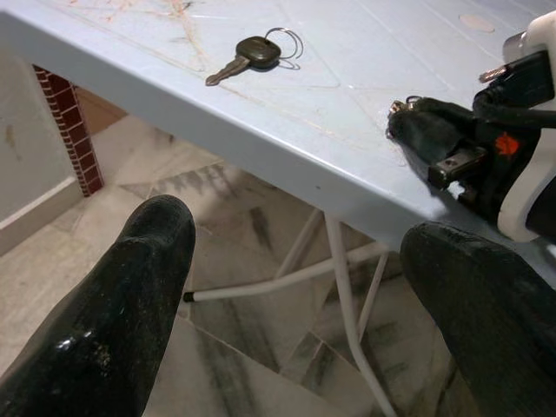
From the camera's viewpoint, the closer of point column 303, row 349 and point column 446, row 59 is point column 446, row 59.
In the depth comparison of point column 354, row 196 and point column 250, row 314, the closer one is point column 354, row 196.
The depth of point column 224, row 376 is 80 centimetres.
